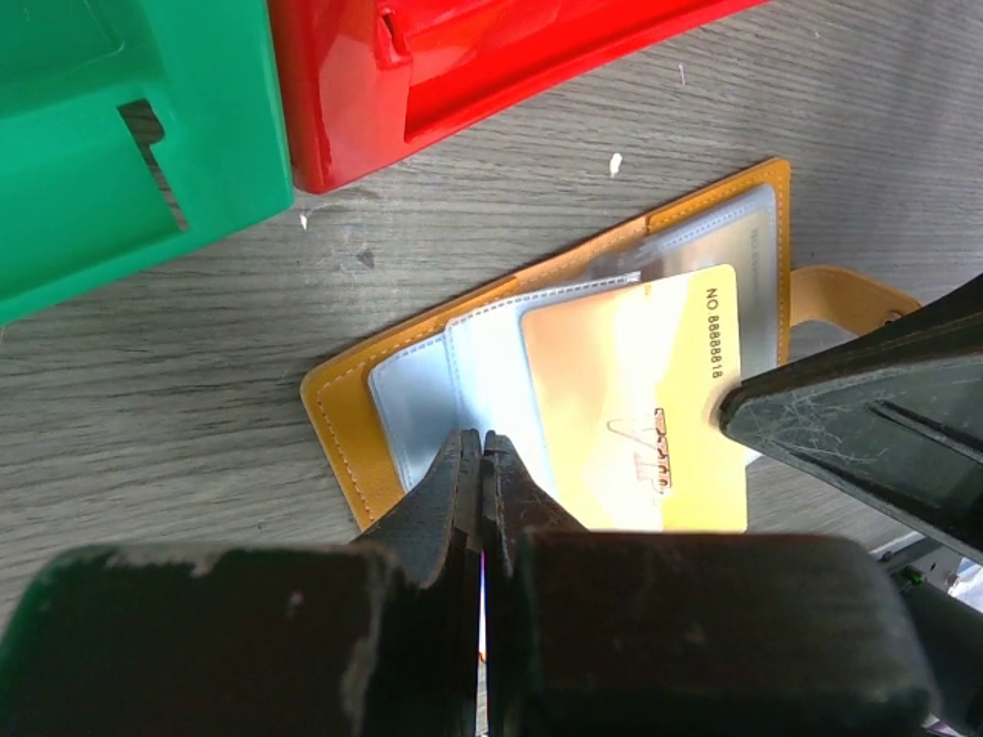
If the robot picked up the tan-orange card holder at pixel (834,295), which horizontal direction would it need to carry it to reach the cream credit card at pixel (633,364)?
=> Left
would the gripper's fingertips end up short of the tan-orange card holder at pixel (834,295) after going 8.7 centimeters forward? Write 1 for yes and 0 for no.
=> 0
